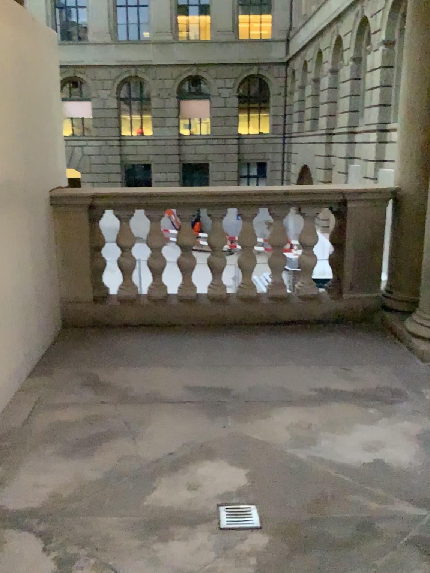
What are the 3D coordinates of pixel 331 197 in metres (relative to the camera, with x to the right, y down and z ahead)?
(0.83, -0.63, 4.29)

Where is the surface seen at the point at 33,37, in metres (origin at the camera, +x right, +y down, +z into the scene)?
(-1.15, -1.58, 3.78)

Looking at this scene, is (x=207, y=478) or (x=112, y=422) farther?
(x=112, y=422)

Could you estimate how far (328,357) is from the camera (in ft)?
12.2

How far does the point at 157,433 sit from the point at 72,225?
6.63 ft

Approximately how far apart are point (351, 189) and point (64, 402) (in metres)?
2.47

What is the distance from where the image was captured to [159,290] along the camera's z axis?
14.6ft

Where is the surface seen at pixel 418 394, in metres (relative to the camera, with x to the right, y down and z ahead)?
(1.08, 0.57, 3.20)

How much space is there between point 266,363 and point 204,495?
143 centimetres

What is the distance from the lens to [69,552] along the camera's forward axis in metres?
1.94

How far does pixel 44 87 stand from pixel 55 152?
1.46ft

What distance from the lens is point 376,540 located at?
2.02m

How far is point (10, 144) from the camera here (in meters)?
3.29

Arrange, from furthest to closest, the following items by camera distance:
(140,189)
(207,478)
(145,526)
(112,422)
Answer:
(140,189) > (112,422) > (207,478) > (145,526)

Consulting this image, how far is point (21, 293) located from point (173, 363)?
3.23 ft

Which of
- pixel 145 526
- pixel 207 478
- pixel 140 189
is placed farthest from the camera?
pixel 140 189

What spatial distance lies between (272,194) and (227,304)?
859mm

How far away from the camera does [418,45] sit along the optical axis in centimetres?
402

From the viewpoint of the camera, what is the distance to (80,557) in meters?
1.91

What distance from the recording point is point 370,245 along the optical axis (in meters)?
4.33

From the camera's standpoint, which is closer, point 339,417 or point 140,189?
point 339,417

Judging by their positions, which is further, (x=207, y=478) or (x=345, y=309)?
(x=345, y=309)

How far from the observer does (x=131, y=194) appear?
13.8 ft
